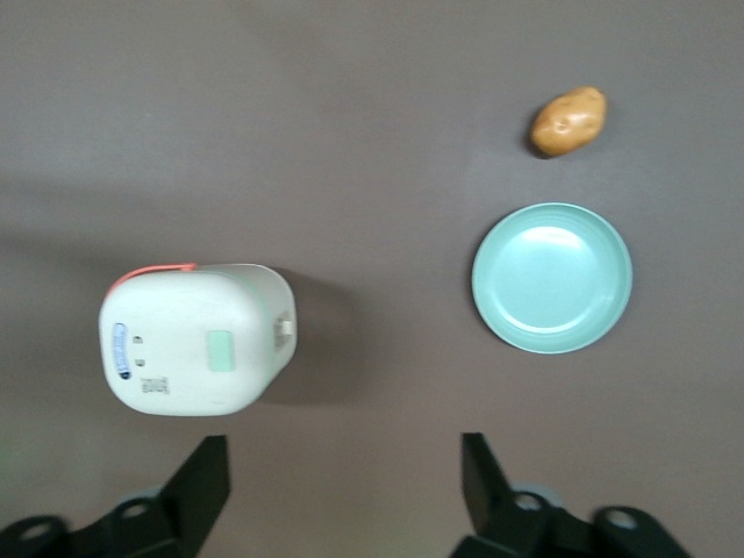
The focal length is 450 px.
How wide should I open the fingers to get around the pale green round plate at (551, 267)?
around 8 inches
Would a 1 inch slot accommodate the potato at (572, 119) widthwise? True or false?
false
